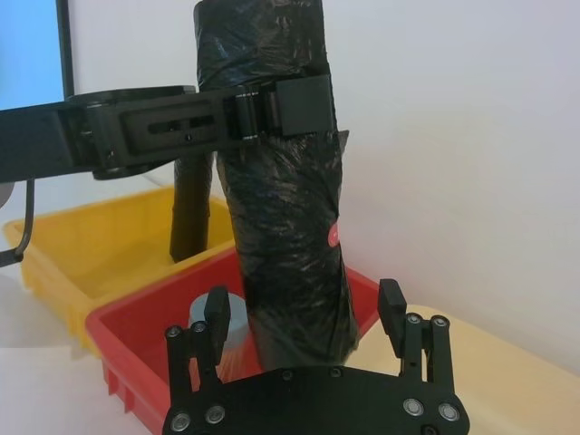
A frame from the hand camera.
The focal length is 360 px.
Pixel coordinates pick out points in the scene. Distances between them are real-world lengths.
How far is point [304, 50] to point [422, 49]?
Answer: around 279 mm
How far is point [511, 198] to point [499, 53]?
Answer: around 132 mm
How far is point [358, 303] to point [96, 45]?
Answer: around 704 mm
